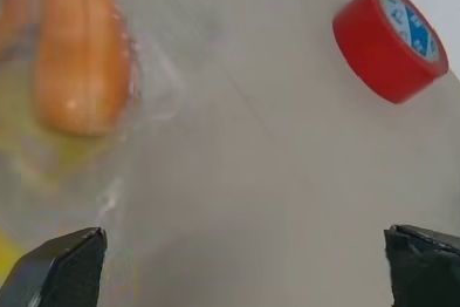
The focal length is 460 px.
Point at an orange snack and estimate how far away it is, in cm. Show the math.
Position in the image: (82, 69)
Endpoints: (37, 54), (130, 60)
Apparent size = √((130 - 37)² + (60 - 54)²) = 93 px
Actual size ≈ 4.1 cm
Depth = focal length × actual size / apparent size = 460 × 4.1 / 93 = 20.3 cm
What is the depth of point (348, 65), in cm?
42.5
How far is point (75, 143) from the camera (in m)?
0.211
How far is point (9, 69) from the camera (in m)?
0.208
